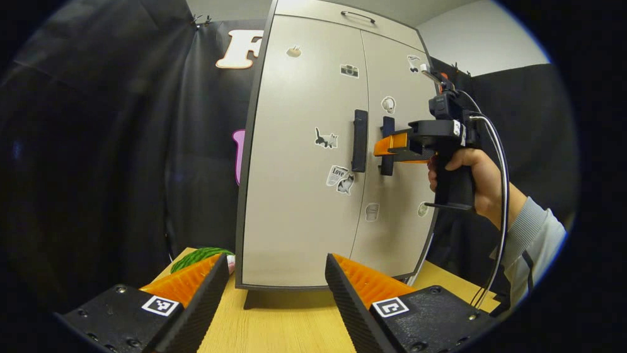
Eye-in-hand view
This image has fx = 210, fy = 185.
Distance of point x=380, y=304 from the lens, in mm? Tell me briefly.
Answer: From the lens, point x=380, y=304 is about 72 mm away.
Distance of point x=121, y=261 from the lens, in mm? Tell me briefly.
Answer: From the lens, point x=121, y=261 is about 348 mm away.
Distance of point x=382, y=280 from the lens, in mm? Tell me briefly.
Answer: From the lens, point x=382, y=280 is about 105 mm away.
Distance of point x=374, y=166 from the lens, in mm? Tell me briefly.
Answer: From the lens, point x=374, y=166 is about 428 mm away.
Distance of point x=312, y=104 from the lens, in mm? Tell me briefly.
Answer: From the lens, point x=312, y=104 is about 388 mm away.
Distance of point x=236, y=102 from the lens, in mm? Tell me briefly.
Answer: From the lens, point x=236, y=102 is about 689 mm away.
